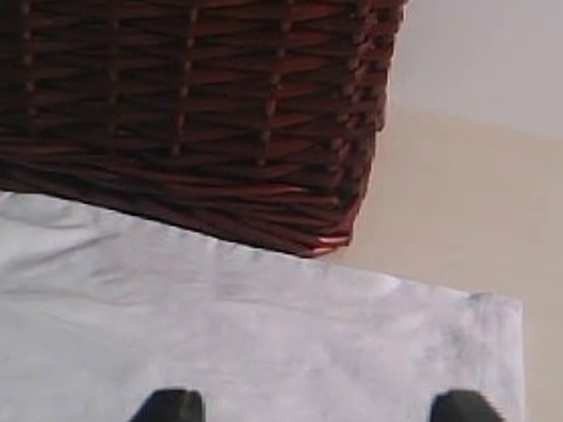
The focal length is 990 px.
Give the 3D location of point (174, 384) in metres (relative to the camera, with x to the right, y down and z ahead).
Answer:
(-0.045, 0.074, 0.427)

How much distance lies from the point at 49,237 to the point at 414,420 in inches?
8.27

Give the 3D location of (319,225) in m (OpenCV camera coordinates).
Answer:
(0.021, 0.008, 0.531)

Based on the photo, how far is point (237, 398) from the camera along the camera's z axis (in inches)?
16.72

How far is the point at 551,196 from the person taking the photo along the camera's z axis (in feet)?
2.051

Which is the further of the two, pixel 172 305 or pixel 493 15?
pixel 493 15

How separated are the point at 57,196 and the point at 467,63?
30.0 centimetres

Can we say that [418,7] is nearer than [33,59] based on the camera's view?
No

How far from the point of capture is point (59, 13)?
49.2cm

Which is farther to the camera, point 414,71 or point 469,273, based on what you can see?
point 414,71

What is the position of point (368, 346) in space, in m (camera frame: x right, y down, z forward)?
(0.041, 0.063, 0.467)

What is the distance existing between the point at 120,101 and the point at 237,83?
0.209 feet

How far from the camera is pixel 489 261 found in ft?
1.794

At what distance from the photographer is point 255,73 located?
49.1cm

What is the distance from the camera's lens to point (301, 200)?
0.526 m

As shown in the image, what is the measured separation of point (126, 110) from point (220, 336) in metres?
0.134

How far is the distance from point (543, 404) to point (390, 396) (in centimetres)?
7.1

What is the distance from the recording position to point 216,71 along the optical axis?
0.494 m

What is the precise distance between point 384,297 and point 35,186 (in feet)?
0.653

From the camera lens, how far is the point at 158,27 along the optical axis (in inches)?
19.13

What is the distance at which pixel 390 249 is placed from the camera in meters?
0.545
